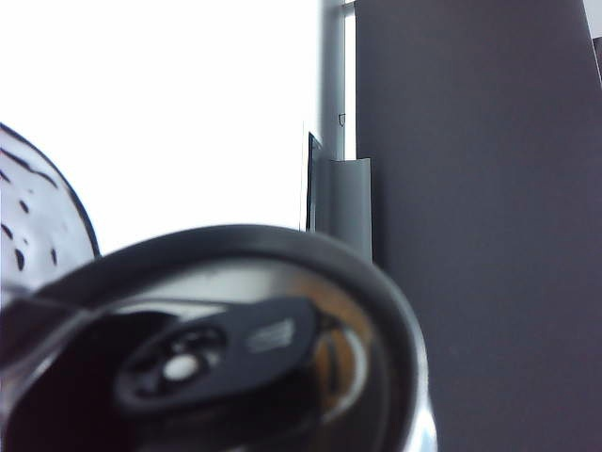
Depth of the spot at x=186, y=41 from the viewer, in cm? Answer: ~31.9cm
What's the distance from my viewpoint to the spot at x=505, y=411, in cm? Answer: ~45.8cm
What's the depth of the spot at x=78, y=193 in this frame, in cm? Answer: ~22.0cm
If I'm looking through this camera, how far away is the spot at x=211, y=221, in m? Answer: ~0.324m
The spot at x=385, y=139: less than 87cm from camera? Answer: yes
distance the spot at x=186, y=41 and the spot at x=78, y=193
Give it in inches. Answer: ~6.2in
